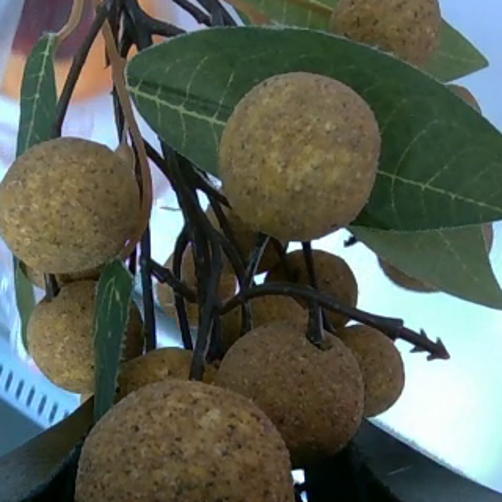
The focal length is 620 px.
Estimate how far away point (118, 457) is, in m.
0.074
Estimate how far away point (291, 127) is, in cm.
8.8
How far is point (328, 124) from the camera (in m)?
0.088
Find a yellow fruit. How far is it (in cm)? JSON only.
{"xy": [301, 137], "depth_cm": 8.8}
